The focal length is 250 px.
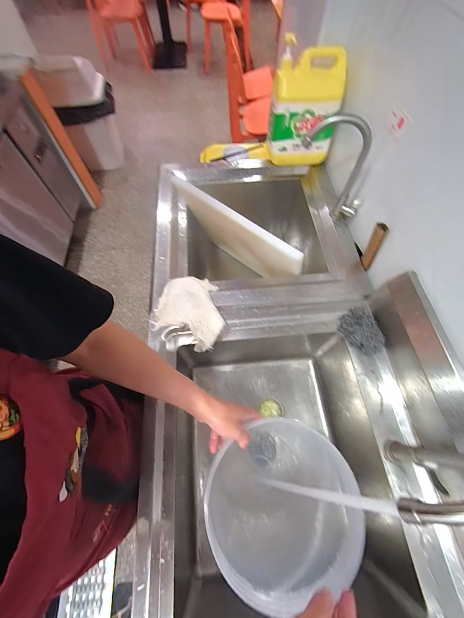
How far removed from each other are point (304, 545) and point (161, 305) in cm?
60.1

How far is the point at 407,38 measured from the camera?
1.756 ft

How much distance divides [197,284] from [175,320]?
105mm

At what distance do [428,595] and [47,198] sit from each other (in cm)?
189.7

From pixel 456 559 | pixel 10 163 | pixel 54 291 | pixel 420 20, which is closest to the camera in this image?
pixel 54 291

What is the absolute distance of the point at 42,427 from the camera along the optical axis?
0.621ft

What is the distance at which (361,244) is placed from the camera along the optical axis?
0.734 metres

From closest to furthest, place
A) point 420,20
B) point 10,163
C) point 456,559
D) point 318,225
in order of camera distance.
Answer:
1. point 456,559
2. point 420,20
3. point 318,225
4. point 10,163

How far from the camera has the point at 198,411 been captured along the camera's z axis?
392 mm

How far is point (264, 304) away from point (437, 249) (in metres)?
0.418

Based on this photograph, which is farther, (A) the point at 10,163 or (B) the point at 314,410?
(A) the point at 10,163

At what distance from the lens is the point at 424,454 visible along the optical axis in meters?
0.424

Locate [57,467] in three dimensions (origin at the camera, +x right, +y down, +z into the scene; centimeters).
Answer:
(-13.6, 12.3, 19.1)

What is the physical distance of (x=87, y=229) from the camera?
1764 mm

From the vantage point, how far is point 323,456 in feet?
1.891

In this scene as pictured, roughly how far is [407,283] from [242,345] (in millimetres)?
391

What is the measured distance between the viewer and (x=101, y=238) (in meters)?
1.737

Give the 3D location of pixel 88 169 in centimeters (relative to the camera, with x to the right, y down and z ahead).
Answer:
(-114.8, -111.8, 196.9)

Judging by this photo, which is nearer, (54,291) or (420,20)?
(54,291)

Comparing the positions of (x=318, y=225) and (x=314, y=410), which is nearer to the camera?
(x=314, y=410)

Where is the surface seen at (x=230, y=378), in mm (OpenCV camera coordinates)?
(-5, 224, 786)

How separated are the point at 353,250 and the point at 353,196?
0.510ft

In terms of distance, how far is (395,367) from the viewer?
569mm
